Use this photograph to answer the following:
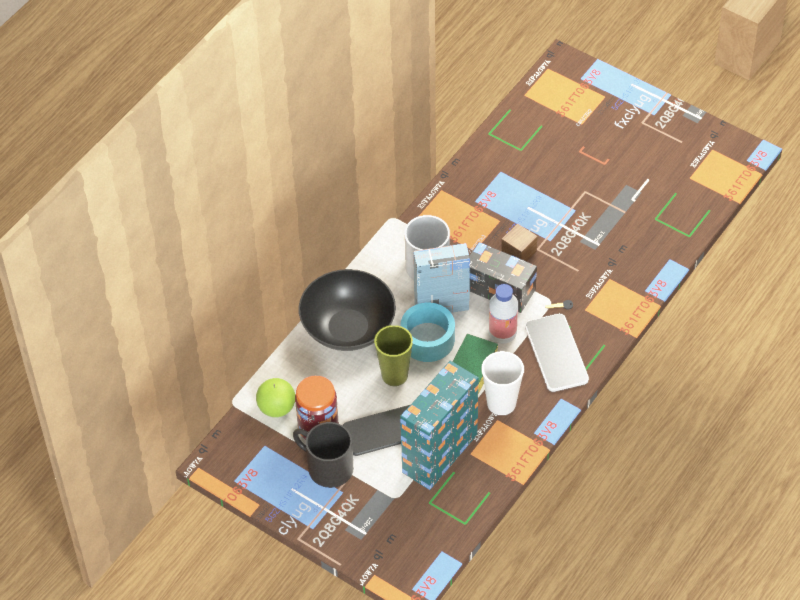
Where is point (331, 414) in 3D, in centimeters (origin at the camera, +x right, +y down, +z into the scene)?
(-11.9, 19.9, 381.8)

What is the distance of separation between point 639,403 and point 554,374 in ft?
2.864

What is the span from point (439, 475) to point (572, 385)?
1.003 ft

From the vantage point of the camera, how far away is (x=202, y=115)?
3.984 meters

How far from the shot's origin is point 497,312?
3927 millimetres

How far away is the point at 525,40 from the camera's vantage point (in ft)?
17.772

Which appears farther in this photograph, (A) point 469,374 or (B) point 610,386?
(B) point 610,386

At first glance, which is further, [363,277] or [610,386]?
[610,386]

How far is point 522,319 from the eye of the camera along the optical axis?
13.217ft

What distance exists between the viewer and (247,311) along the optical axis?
454.8 cm

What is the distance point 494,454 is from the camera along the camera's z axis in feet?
12.658

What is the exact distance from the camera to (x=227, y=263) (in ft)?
14.306

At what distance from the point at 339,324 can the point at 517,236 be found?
0.372 meters

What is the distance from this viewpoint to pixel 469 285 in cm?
405.3

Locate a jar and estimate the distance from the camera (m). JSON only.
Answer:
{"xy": [315, 402], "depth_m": 3.790}

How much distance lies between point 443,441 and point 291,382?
0.352 meters

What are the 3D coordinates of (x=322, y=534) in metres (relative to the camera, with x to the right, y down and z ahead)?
(-0.133, 0.402, 3.769)

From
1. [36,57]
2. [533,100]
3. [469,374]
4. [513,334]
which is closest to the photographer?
[469,374]
